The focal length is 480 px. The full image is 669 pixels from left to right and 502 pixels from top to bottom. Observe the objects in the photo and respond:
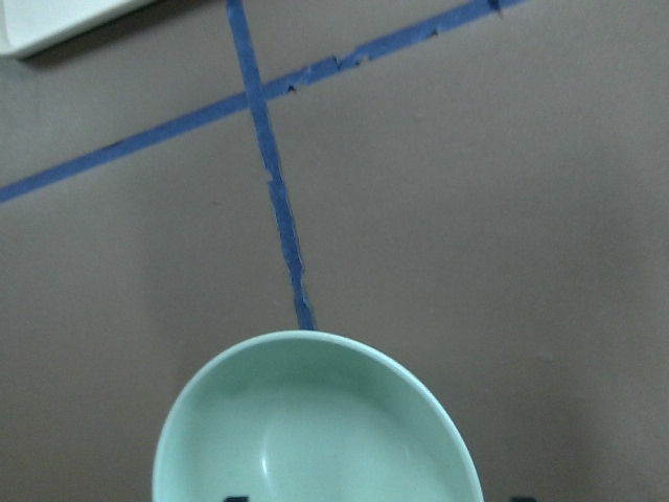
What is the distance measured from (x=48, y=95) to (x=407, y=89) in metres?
0.225

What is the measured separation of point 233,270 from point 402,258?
0.092 meters

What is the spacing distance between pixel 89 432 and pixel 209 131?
0.189 m

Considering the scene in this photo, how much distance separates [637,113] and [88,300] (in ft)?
0.996

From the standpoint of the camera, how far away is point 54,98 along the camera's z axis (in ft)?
0.987

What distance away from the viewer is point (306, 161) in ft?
0.831

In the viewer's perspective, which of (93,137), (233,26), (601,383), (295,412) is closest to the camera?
(601,383)

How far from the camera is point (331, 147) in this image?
250mm

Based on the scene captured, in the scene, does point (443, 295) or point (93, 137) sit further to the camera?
point (93, 137)

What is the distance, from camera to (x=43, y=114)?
0.994ft

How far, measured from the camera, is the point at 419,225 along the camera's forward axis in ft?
0.773

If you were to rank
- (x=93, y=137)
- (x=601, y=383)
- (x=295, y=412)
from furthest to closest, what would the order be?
(x=93, y=137), (x=295, y=412), (x=601, y=383)

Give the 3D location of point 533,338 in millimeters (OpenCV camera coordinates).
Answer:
(90, 40, 219)

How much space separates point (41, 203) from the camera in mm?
301

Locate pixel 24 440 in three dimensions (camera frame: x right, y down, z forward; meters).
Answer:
(-0.192, 0.118, 0.296)

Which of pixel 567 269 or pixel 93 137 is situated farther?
pixel 93 137

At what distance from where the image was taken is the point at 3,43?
0.308 m

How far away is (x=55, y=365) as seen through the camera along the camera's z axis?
29.2 cm

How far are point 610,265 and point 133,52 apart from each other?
0.919 ft

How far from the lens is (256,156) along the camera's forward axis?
0.857ft

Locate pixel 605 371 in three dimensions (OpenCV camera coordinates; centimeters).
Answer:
(11.7, 5.3, 21.0)

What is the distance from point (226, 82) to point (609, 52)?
191 millimetres

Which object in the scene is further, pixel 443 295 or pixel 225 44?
pixel 225 44
